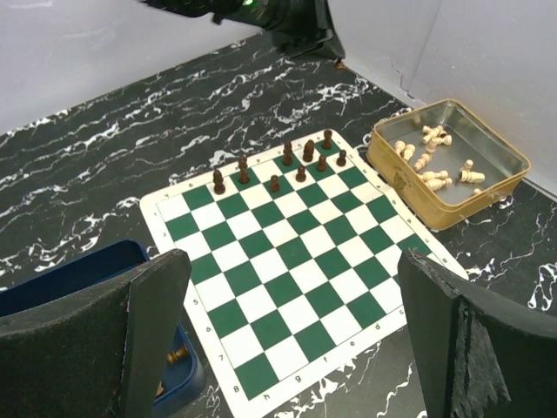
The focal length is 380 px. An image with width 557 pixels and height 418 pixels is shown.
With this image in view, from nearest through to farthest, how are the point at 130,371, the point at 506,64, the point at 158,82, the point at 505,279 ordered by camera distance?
the point at 130,371 < the point at 505,279 < the point at 506,64 < the point at 158,82

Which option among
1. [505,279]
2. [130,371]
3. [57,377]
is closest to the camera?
[57,377]

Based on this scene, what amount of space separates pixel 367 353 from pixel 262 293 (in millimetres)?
142

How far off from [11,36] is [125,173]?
0.894 feet

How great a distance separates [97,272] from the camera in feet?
1.50

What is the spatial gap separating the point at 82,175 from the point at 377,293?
1.494 feet

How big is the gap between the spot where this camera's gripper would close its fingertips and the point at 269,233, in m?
0.37

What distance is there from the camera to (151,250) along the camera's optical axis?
1.643 feet

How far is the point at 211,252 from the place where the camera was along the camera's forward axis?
1.631 feet

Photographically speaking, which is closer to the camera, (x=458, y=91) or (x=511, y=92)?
(x=511, y=92)

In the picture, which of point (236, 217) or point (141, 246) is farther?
point (236, 217)

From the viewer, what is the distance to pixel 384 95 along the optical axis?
0.71m

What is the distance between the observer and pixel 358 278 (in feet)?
1.56

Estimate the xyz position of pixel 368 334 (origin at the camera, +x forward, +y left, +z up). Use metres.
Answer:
(0.431, -0.106, -0.147)

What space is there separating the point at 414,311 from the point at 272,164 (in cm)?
48.6

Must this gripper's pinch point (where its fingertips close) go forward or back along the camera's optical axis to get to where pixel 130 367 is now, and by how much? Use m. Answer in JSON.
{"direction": "back", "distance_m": 0.045}

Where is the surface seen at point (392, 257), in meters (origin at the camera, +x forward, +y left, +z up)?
(0.493, -0.152, -0.065)

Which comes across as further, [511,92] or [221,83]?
[221,83]

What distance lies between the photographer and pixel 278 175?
579 millimetres

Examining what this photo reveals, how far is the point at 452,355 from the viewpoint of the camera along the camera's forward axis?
0.09 metres

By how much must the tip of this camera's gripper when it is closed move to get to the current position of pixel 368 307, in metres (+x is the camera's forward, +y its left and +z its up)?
(0.302, -0.105, -0.101)

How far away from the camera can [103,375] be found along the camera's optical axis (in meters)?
0.09

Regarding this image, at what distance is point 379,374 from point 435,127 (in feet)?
1.43

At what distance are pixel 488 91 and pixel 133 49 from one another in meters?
0.64

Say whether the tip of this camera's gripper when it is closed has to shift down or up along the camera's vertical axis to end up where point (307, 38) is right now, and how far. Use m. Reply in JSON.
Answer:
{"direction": "up", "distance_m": 0.226}

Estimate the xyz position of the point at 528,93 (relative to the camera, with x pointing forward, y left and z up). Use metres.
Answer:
(0.540, -0.380, 0.176)

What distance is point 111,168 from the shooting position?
1.932ft
